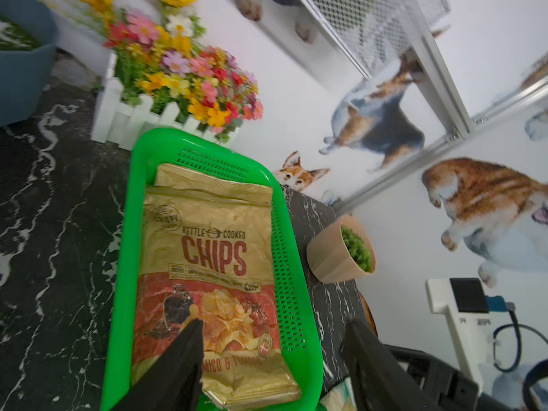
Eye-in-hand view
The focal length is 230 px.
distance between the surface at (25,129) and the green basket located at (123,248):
23.6 cm.
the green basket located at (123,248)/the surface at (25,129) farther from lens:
The surface at (25,129).
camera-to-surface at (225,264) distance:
37.5 cm.
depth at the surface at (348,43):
27.9 cm.
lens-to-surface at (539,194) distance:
48.4 cm.
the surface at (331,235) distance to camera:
52.2 cm.
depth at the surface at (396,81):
48.2 cm.
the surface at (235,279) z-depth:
37.0 cm.
